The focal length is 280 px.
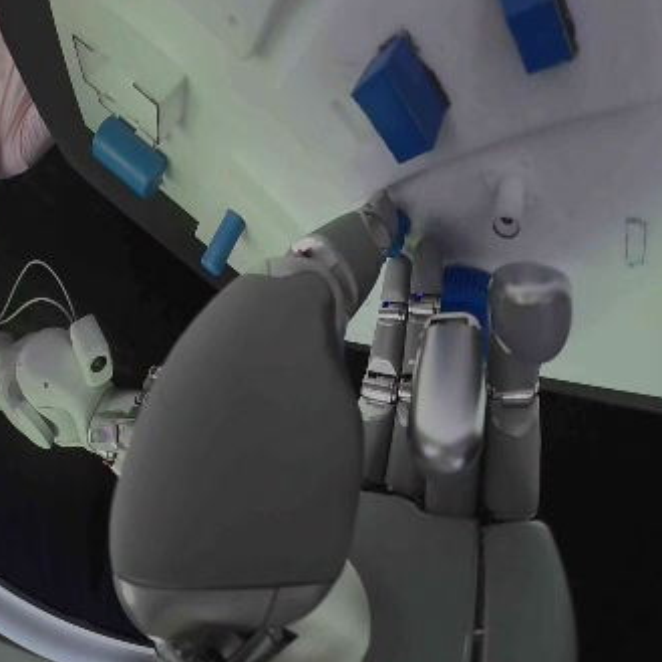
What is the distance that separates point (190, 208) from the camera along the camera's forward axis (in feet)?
0.789

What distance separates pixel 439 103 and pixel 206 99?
115 millimetres

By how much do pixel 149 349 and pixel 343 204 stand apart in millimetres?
656

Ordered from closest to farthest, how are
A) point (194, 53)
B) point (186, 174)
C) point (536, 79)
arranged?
point (536, 79), point (194, 53), point (186, 174)

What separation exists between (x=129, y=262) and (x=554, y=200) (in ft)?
2.310

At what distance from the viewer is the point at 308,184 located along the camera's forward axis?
0.440ft

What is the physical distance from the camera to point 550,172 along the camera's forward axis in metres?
0.063

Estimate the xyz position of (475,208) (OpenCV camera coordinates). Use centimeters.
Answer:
(5.6, -3.8, 9.4)

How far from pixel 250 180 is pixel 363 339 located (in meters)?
0.192

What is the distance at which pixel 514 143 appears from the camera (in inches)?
2.51

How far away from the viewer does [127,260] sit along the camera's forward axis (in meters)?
0.515

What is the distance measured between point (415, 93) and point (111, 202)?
0.650 metres

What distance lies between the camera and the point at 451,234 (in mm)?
113

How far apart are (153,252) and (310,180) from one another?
0.566 m

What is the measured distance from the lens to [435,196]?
0.100m

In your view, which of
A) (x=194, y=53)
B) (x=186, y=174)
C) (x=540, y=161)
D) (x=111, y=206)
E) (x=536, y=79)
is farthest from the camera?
(x=111, y=206)

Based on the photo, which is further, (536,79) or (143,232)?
(143,232)

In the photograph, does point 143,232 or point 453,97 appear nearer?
point 453,97

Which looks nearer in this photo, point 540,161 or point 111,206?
point 540,161

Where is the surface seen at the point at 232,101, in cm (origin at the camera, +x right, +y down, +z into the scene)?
(-4.6, -8.6, 10.6)

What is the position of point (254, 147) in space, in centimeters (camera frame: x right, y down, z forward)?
(-4.0, -7.7, 12.9)

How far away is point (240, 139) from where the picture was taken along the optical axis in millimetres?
128

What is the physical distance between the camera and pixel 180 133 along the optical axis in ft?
0.475
